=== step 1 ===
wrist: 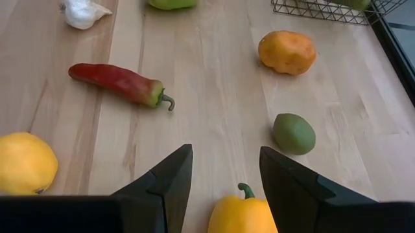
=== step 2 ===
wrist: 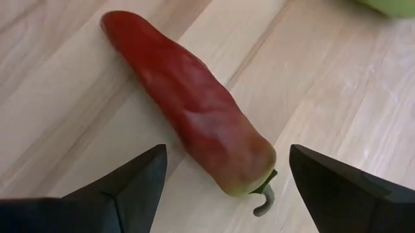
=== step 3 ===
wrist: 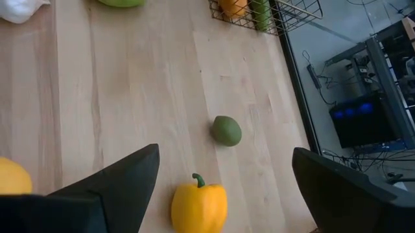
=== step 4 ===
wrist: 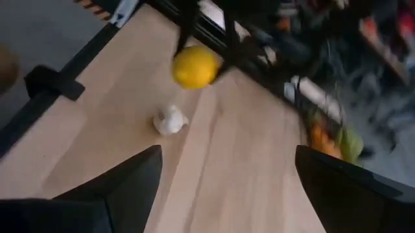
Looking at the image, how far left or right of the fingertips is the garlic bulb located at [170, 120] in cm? left 6.7 cm
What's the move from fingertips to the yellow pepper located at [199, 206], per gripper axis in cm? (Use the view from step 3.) left 2.4 cm, then down 14.8 cm, then forward 11.9 cm
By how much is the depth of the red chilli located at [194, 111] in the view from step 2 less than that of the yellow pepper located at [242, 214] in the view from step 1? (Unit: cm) 8.6 cm
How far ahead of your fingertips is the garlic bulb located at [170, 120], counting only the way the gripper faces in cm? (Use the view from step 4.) around 18.3 cm
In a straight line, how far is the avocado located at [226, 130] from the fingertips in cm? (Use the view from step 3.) around 26.1 cm
